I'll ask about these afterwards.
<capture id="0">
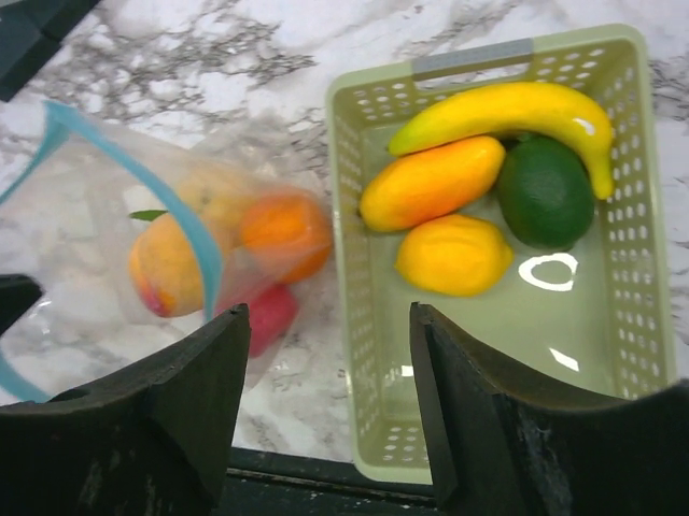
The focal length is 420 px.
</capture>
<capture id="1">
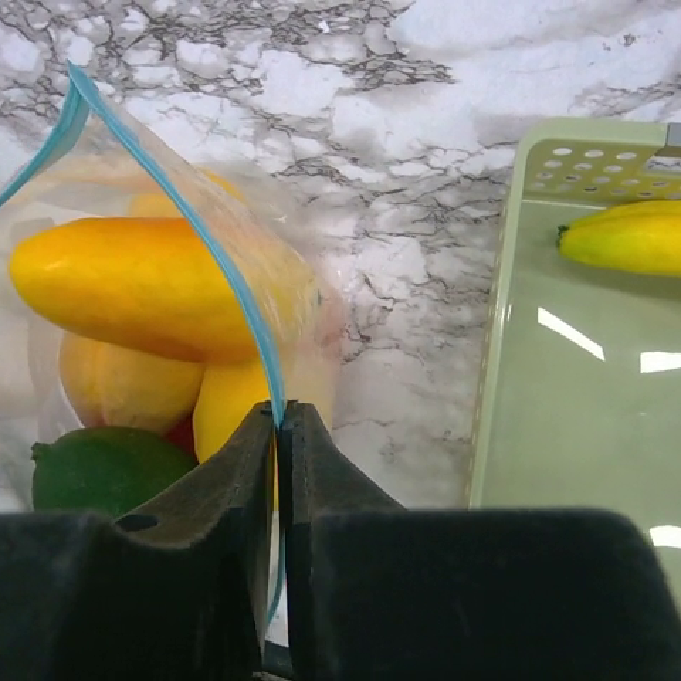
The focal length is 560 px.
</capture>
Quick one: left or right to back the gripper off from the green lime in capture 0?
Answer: left
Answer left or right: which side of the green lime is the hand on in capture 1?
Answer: right
